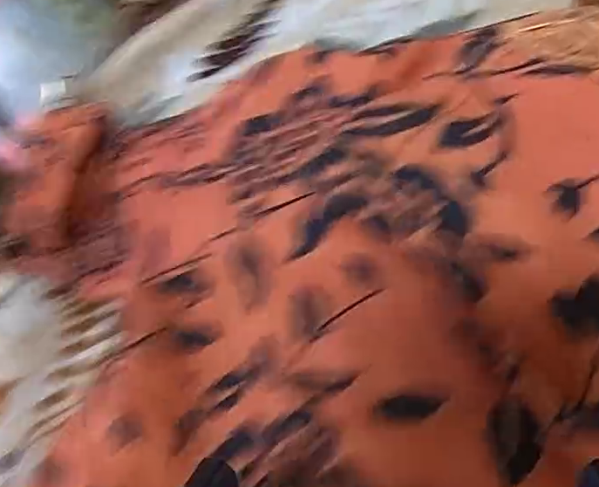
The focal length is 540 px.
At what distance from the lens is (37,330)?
33.3 centimetres

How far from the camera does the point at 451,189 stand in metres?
0.189

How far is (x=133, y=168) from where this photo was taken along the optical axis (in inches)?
13.84

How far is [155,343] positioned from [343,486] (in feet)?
0.348

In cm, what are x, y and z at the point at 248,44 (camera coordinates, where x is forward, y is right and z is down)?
(40.4, -4.5, -15.8)

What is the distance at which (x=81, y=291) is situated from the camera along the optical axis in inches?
12.52

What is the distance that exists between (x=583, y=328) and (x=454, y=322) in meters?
0.040

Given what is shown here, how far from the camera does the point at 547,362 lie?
0.445 ft

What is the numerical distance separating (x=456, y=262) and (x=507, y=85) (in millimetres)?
85

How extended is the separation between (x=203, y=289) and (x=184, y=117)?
18.5cm

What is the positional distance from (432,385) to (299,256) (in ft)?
0.263

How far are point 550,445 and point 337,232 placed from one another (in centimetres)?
11.3

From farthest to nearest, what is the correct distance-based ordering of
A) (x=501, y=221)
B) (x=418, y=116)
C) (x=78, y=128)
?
(x=78, y=128)
(x=418, y=116)
(x=501, y=221)

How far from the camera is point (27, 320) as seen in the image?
35.1 centimetres

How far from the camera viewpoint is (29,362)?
31.3cm

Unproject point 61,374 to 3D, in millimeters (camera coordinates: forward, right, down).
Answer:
(274, -137, 68)

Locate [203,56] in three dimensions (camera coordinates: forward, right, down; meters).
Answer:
(0.445, -0.088, -0.164)

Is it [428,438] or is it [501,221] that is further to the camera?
[501,221]

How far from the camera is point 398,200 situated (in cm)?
19.9

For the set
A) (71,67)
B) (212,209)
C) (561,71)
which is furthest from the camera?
(71,67)

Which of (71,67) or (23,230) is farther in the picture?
(71,67)

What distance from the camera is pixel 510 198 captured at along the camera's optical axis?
172 mm
